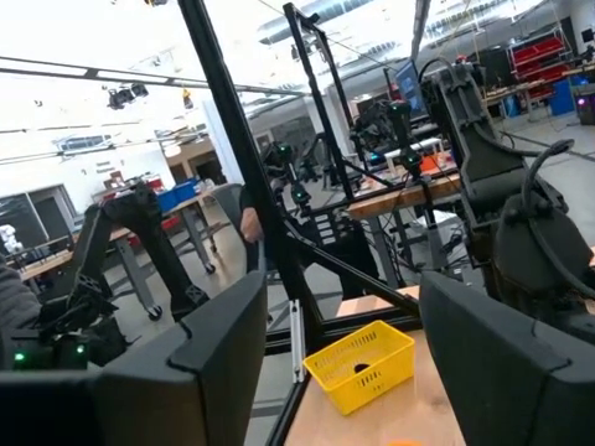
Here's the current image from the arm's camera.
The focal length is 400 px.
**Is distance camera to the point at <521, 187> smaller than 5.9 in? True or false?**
False.

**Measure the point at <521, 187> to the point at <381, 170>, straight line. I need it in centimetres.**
Approx. 217 cm.

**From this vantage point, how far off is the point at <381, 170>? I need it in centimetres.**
Approx. 249 cm.

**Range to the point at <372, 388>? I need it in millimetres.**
Approx. 587 mm.

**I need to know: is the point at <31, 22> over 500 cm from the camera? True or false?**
False.

